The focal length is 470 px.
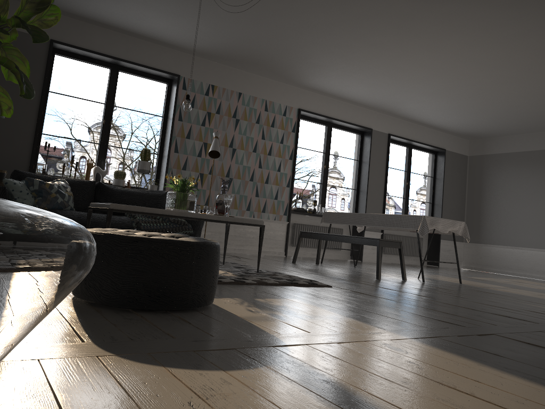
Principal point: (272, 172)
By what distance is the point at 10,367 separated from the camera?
1.24 m

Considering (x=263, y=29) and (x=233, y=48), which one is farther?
(x=233, y=48)

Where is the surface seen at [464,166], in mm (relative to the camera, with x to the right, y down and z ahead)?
(4500, -125, 11013)

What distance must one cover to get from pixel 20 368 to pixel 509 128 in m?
10.3

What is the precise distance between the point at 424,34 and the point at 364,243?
2.67 m

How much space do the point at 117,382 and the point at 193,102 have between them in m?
6.38

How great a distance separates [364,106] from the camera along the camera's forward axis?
9.19 m

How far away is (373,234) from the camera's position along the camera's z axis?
930cm

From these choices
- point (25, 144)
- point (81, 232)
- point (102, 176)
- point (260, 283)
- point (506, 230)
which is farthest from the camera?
point (506, 230)

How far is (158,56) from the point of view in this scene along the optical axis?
705 centimetres

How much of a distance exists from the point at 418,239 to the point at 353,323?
3566 millimetres

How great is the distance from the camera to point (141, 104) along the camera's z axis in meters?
38.4

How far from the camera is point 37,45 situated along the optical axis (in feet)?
20.2

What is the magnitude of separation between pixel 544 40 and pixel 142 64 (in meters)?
5.30

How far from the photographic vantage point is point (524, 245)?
31.8ft

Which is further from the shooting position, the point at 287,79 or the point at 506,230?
the point at 506,230

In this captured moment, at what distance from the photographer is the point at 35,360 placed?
1314 mm

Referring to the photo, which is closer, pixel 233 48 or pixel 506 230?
pixel 233 48

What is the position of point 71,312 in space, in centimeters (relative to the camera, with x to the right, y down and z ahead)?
(-85, 59, 198)

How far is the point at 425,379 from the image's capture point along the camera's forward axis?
1520mm

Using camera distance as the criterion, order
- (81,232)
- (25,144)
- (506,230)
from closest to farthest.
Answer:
(81,232)
(25,144)
(506,230)

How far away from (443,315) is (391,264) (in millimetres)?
6389

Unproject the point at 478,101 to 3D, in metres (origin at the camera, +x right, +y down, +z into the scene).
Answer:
(3.59, -1.23, 8.21)
